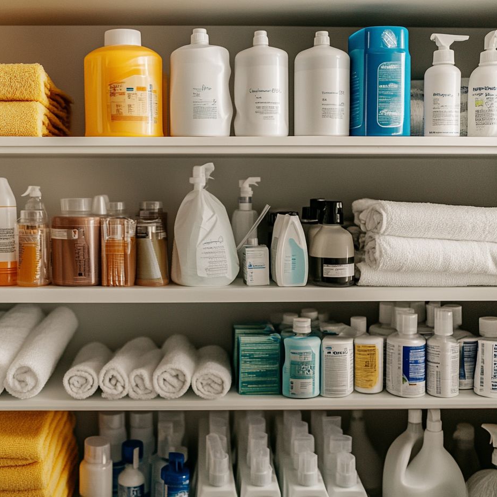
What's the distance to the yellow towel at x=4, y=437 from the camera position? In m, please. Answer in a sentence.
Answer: The estimated depth of the yellow towel at x=4, y=437 from the camera is 1.86 m.
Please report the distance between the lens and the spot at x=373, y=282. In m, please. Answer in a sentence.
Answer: In this image, the depth of the spot at x=373, y=282 is roughly 1.86 m.
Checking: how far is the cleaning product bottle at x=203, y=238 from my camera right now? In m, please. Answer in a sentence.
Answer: The cleaning product bottle at x=203, y=238 lies at roughly 1.85 m from the camera.
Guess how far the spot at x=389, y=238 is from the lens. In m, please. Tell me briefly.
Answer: The depth at the spot at x=389, y=238 is 1.85 m.
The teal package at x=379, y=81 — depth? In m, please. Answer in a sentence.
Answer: The photo places the teal package at x=379, y=81 at a depth of 1.80 m.
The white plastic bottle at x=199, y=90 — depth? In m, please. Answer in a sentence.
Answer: Along the camera's viewing axis, the white plastic bottle at x=199, y=90 is 1.80 m out.
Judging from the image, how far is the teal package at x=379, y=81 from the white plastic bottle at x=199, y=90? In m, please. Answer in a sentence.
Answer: The straight-line distance between the teal package at x=379, y=81 and the white plastic bottle at x=199, y=90 is 0.37 m.
